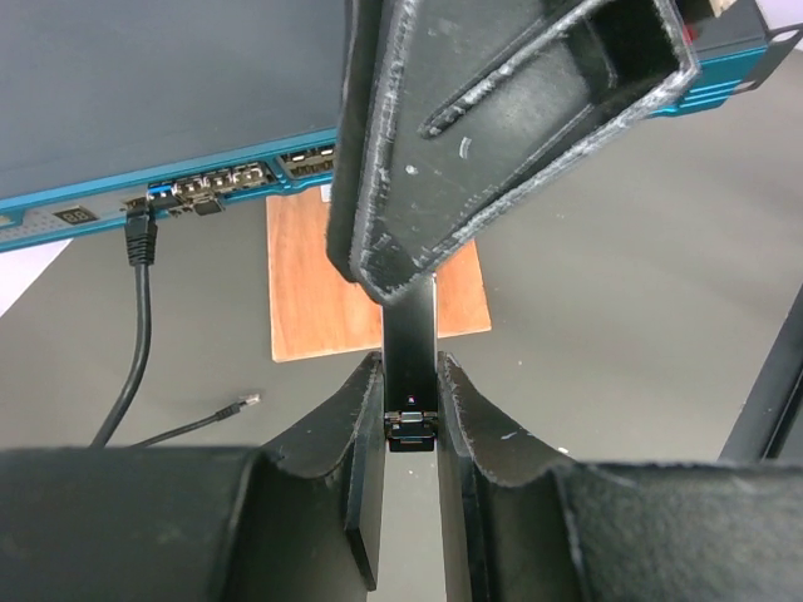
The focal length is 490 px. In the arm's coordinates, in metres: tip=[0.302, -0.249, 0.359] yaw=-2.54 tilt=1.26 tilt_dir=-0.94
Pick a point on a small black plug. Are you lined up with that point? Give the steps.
Small black plug: pixel (412, 433)
Spot straight below the gripper: (411, 364)
Error right in the image ≈ 0.002 m
Error up in the image ≈ -0.022 m
Image right, in the arm's axes = (cos(yaw), sin(yaw)) = (cos(-2.54), sin(-2.54)) = (-0.824, -0.566)
Image up, in the arm's axes = (-sin(yaw), cos(yaw)) = (0.566, -0.824)
Move = error right · image right + error up · image up = 0.002 · (-0.824, -0.566) + (-0.022) · (0.566, -0.824) = (-0.014, 0.017) m
New position = tip + move = (0.302, -0.249) + (-0.014, 0.017) = (0.288, -0.232) m
Distance to move = √((-0.014)² + 0.017²) = 0.022 m
Lined up (within 0.02 m)? 0.022 ≥ 0.02, so no
